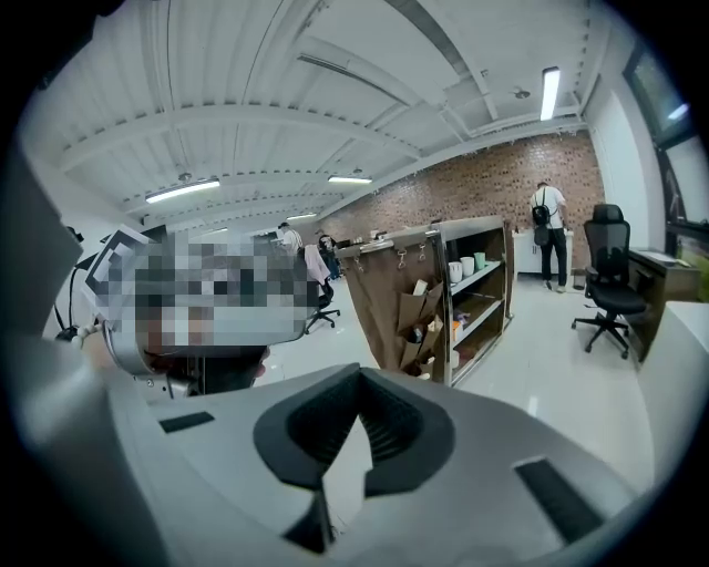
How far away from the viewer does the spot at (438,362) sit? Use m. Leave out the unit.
0.76
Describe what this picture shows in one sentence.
A fisheye view past a grey and black gripper shows a bright office with a brown shelving unit, a brick-patterned wall, office chairs and a few people in the background.
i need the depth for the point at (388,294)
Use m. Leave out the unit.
0.57
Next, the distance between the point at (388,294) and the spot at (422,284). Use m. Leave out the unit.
0.12
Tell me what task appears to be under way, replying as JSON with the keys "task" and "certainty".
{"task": "unclear; a gripper is held out in an office near a shelving unit, with no object plainly being handled", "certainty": "low"}
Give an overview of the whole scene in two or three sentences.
The setting is an open office with a white ribbed ceiling, strip lights and a glossy pale floor. A brown unit with hanging pockets and shelves holding cups stands in the middle, with a black office chair and a desk to the right. A person with a black backpack stands near the brick-patterned far wall, and a pixelated patch hides part of the left side.
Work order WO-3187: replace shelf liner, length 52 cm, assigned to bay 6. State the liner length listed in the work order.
52 cm
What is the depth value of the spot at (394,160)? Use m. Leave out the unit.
3.27
